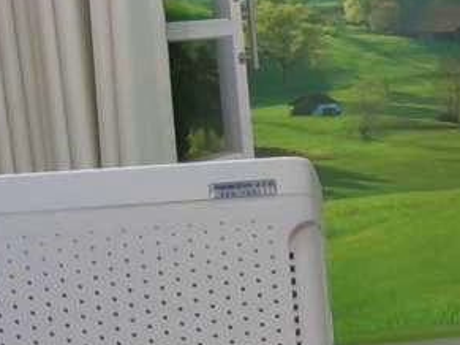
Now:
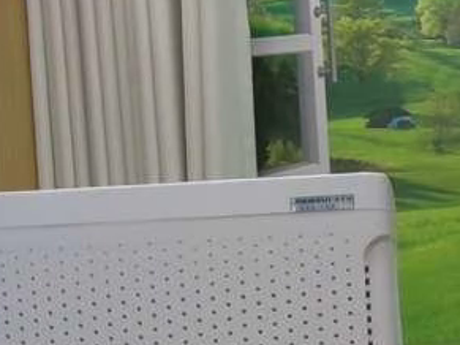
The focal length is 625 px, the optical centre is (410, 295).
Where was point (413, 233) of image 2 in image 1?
[342, 222]
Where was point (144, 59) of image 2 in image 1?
[49, 41]
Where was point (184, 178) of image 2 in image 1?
[98, 165]
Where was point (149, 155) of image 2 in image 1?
[58, 142]
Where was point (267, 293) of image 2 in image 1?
[188, 283]
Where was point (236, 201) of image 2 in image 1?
[151, 188]
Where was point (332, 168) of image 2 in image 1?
[256, 156]
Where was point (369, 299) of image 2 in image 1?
[294, 287]
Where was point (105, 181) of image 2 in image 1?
[10, 168]
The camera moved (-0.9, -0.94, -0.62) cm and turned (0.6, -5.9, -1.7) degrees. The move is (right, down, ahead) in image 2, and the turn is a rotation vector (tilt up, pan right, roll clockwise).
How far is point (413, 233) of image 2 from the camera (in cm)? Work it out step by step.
Match in image 1: (342, 222)
Lens distortion: small
With the camera's turn undone = (342, 222) rotated by (-0.6, 5.9, 1.7) degrees = (409, 228)
Parallax in y = 228 - 233 = -5 px, too small to triangulate
Depth by eye ≈ 121.5 cm
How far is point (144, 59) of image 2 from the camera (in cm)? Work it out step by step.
Match in image 1: (49, 41)
Lens distortion: small
With the camera's turn undone = (49, 41) rotated by (-0.6, 5.9, 1.7) degrees = (139, 52)
Parallax in y = 52 - 59 = -7 px, too small to triangulate
Depth by eye ≈ 105.6 cm
